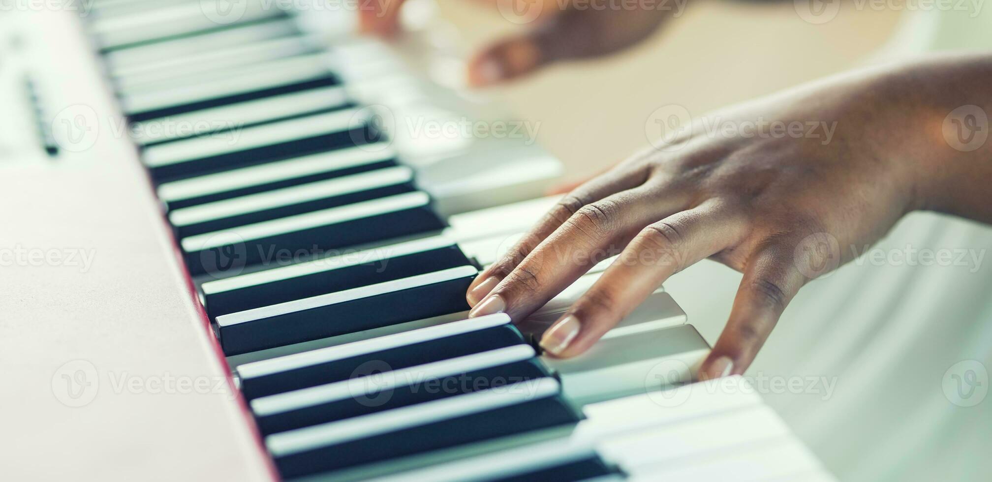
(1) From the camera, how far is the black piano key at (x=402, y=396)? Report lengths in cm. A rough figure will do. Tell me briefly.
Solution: Approximately 38 centimeters.
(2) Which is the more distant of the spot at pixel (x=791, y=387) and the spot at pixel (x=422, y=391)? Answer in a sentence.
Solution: I'd go with the spot at pixel (x=791, y=387).
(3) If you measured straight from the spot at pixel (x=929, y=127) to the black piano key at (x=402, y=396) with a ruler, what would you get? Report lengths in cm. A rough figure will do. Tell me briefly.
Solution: Around 23 centimeters, point to point.
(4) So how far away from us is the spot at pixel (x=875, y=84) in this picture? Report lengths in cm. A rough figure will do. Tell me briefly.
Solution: Maybe 50 centimeters.
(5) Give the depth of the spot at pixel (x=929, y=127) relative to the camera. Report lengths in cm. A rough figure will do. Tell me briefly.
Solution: Somewhere near 49 centimeters.
